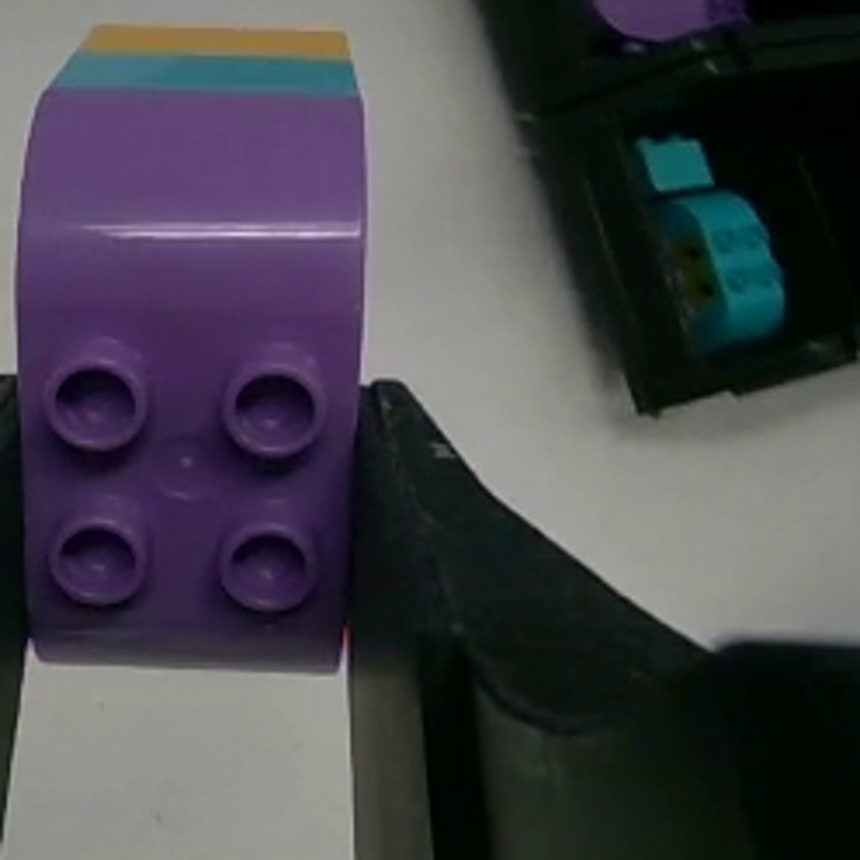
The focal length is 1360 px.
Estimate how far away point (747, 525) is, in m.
0.543
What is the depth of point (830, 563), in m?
0.559
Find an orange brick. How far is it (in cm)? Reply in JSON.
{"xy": [213, 46], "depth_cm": 14.4}
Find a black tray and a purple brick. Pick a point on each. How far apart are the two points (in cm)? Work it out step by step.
Black tray: at (761, 50), depth ≈ 51.2 cm
Purple brick: at (195, 414), depth ≈ 12.4 cm
Difference in the image plane ≈ 22.5 cm
Depth difference = 51.2 - 12.4 = 38.8 cm
Total distance = sqrt(difference in the image plane^2 + depth difference^2) = sqrt(22.5^2 + 38.8^2) = 44.9 cm
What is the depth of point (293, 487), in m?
0.125
